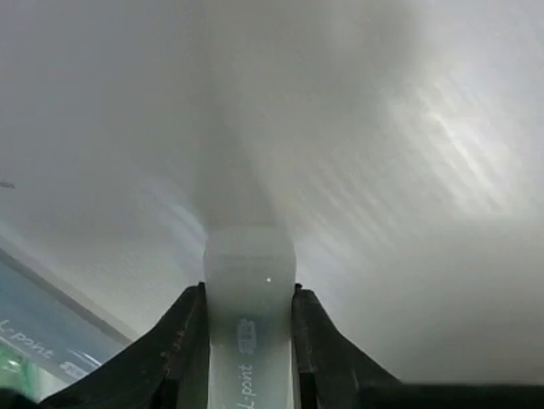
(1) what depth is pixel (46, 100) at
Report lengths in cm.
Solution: Approx. 14.0 cm
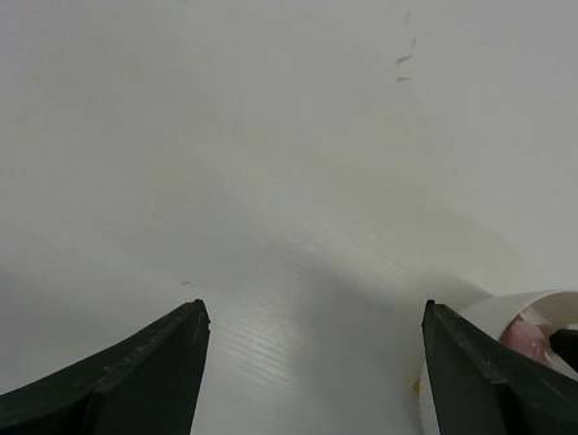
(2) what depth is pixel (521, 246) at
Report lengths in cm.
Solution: Approx. 41.3 cm
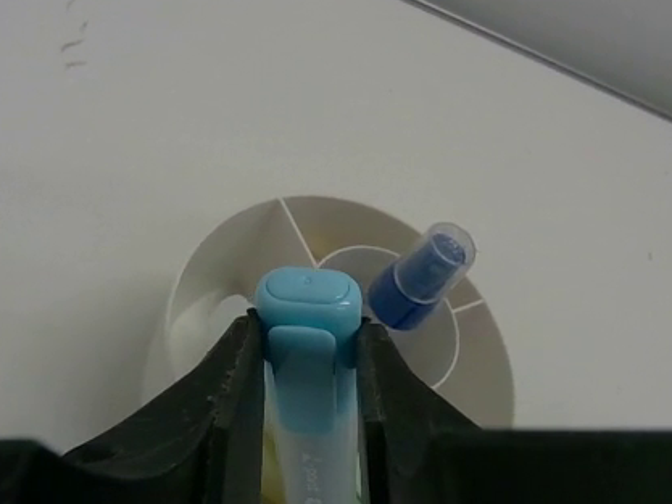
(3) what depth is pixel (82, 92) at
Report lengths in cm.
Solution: Approx. 38.4 cm
